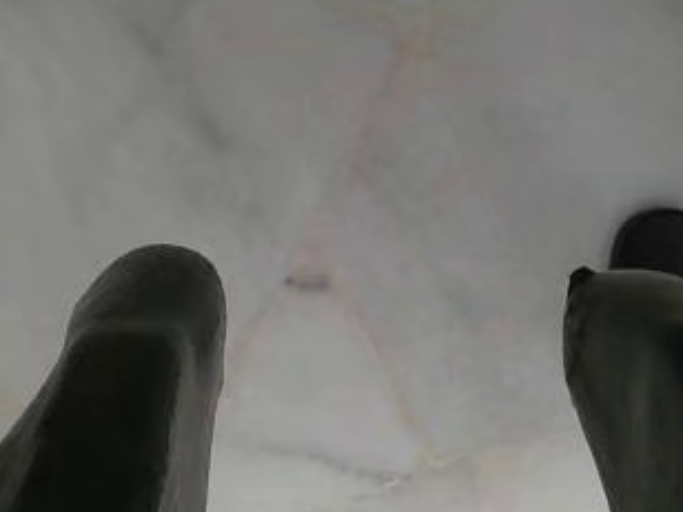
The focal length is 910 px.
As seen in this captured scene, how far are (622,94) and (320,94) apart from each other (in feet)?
0.685

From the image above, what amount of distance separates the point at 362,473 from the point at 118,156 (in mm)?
295

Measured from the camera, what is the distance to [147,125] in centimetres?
66.2

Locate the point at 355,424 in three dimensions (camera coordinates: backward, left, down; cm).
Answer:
(-66.5, -1.0, 12.1)

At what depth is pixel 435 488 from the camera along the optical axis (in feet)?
2.174

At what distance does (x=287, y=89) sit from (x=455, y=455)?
0.947 ft

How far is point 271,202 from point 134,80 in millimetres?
137

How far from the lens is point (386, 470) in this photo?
666 millimetres

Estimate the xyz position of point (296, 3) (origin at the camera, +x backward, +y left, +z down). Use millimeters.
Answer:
(-637, 33, -182)

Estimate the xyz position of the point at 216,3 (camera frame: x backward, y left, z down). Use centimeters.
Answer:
(-64.5, 9.1, -18.4)

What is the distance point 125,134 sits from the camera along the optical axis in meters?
0.665

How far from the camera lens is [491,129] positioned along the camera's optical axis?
63.1 cm

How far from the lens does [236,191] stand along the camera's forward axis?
65.9 cm

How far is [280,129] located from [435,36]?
129 mm

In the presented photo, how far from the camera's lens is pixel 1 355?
27.38 inches

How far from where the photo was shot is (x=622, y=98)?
0.620m

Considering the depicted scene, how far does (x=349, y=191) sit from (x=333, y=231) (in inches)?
1.22

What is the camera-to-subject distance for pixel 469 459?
0.657m
